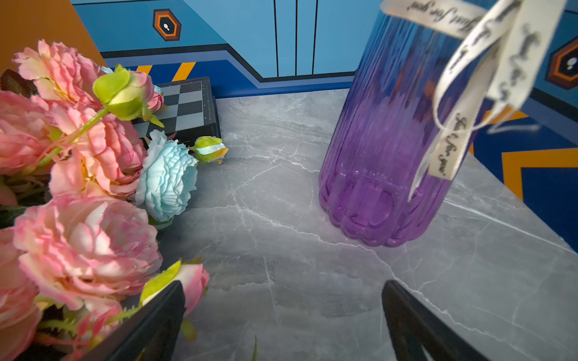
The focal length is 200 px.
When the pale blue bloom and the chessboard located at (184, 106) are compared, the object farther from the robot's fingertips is the chessboard.
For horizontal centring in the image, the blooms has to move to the right.
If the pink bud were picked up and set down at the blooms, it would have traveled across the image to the left.
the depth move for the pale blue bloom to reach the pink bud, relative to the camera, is closer
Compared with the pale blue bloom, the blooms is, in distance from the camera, closer.
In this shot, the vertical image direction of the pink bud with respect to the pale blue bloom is down.
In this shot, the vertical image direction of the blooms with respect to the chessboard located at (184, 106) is down.
